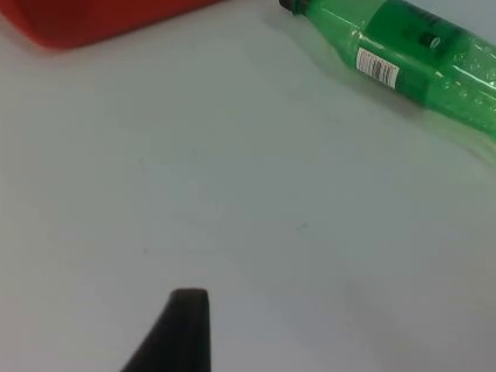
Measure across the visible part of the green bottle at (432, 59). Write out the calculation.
True span ≈ 5.9 cm
Opposite edges: (411, 99), (452, 25)
Apparent span = √((452 − 411)² + (99 − 25)²) = 85 px
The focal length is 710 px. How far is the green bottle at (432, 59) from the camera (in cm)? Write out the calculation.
Distance = focal length × true span / apparent span = 710 × 5.9 / 85 = 49.3 cm
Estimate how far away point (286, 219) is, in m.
0.468
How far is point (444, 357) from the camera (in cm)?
40.9
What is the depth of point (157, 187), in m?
0.484
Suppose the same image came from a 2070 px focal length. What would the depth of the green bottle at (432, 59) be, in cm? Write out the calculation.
Distance = focal length × true span / apparent span = 2070 × 5.9 / 85 = 143.7 cm
